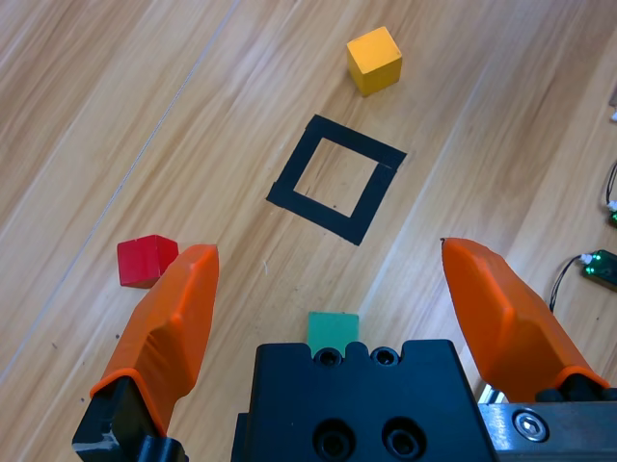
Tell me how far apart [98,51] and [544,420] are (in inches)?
21.64

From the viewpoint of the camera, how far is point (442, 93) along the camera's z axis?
1.219 feet

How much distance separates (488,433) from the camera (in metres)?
0.063

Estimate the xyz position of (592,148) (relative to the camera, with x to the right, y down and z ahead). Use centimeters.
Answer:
(25.6, -7.7, 33.7)

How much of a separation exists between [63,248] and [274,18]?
0.343 metres

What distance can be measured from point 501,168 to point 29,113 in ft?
1.744

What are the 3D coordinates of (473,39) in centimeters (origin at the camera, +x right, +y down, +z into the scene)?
(16.8, -19.6, 37.9)

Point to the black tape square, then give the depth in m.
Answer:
[294, 162], 0.381 m

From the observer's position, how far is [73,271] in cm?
39.6

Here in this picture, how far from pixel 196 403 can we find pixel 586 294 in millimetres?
352

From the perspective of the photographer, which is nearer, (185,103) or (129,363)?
(129,363)

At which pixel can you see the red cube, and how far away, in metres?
(146, 261), 0.339 metres

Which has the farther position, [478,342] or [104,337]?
[104,337]

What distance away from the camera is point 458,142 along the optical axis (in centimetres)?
35.9

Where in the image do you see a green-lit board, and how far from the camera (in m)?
(603,270), 0.302 m

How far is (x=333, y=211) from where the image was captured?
1.194 feet

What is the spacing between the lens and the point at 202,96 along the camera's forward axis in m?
0.416

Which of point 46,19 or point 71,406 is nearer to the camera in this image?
point 71,406

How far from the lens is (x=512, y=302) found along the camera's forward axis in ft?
0.315

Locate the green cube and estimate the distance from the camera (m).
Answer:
[333,330], 0.300 m

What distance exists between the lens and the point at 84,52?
1.503 feet
